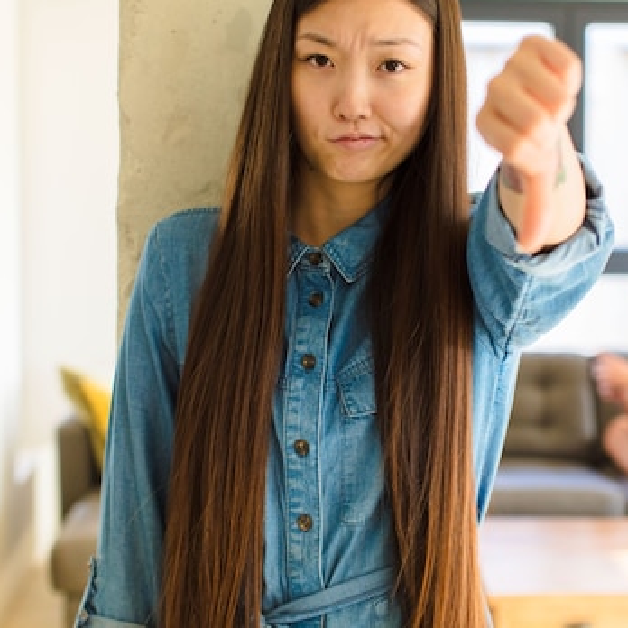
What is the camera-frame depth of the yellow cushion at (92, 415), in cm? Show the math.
Opposite edges: (60, 366), (102, 468)
Actual size across the line of sight ≈ 35.1 cm
Size in the image = √((102 − 60)² + (468 − 366)²) = 110 px
Focal length ≈ 1230 px
Depth = focal length × actual size ÷ size in the image = 1230 × 35.1 ÷ 110 = 392.5 cm
